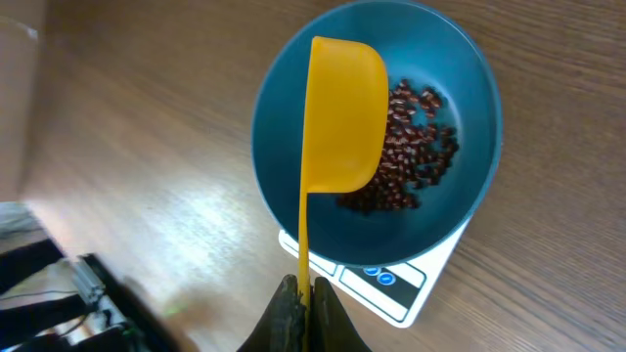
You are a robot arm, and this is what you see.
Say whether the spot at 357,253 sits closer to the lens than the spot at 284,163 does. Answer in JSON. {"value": true}
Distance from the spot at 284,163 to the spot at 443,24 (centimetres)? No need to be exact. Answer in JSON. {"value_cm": 15}
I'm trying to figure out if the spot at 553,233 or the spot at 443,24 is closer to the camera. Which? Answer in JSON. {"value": "spot at 443,24"}
